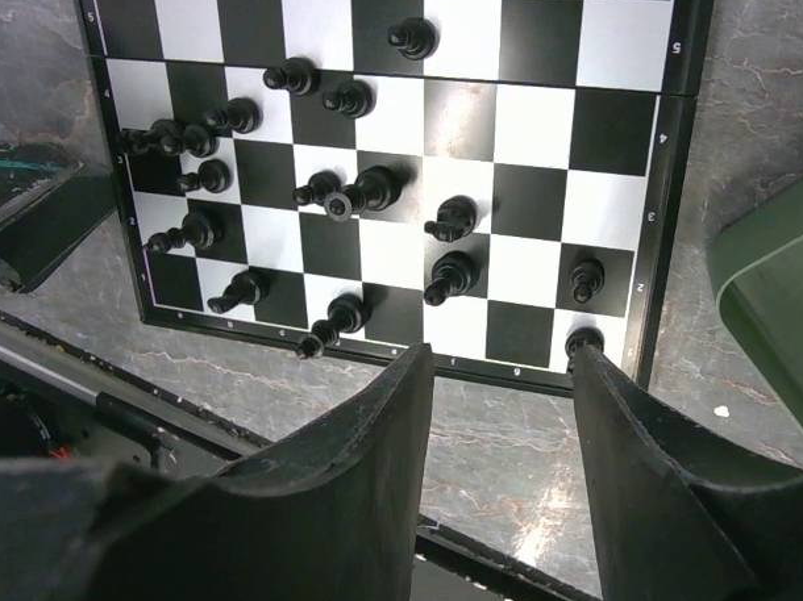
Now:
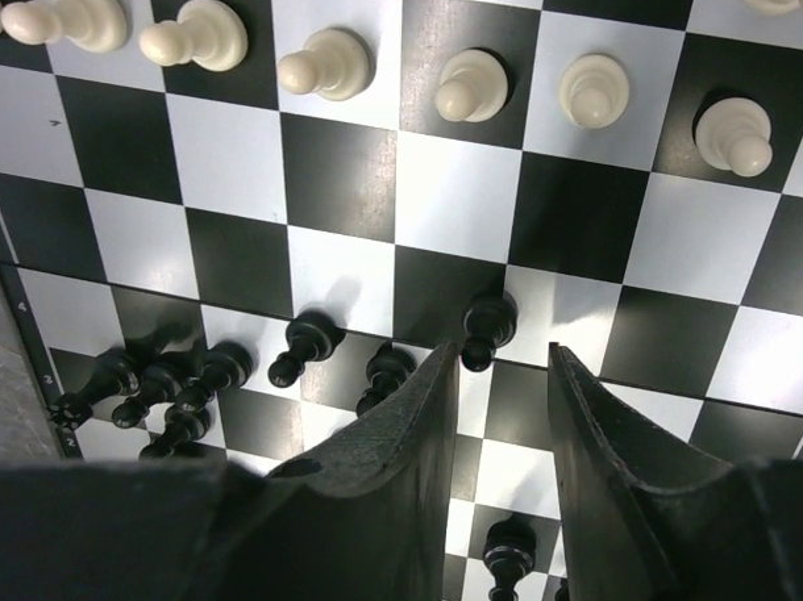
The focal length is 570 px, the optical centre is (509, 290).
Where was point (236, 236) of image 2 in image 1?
[248, 2]
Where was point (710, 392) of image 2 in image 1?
[578, 80]
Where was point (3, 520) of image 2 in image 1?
on the gripper
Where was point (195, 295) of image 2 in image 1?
[221, 59]
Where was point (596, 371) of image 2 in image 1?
[497, 75]
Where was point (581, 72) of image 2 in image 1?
out of view
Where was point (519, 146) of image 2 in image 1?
out of view
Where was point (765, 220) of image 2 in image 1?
out of view
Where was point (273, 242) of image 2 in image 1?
[271, 2]
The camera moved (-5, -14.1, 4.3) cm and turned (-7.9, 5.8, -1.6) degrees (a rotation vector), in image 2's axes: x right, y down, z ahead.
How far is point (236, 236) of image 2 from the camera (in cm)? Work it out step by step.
In image 1: (248, 2)
Lens distortion: small
With the camera's turn undone = (248, 2) rotated by (7.9, -5.8, 1.6) degrees = (157, -135)
Parallax in y = -135 - 236 = -371 px
Pixels from centre = -135 - 290 = -425 px
Depth = (focal length × move down - pixels from centre × move ahead) / parallax = (570 × (-14.1) - (-425) × 4.3) / (-371) = (-8037 - (-1827.5)) / (-371) = -6209.5 / (-371) = 16.7 cm
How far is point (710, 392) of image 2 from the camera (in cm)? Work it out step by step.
In image 1: (578, 80)
Lens distortion: small
With the camera's turn undone = (578, 80) rotated by (7.9, -5.8, 1.6) degrees = (530, -11)
Parallax in y = -11 - 392 = -403 px
Pixels from centre = -11 - 290 = -301 px
Depth = (focal length × move down - pixels from centre × move ahead) / parallax = (570 × (-14.1) - (-301) × 4.3) / (-403) = (-8037 - (-1294.3)) / (-403) = -6742.7 / (-403) = 16.7 cm
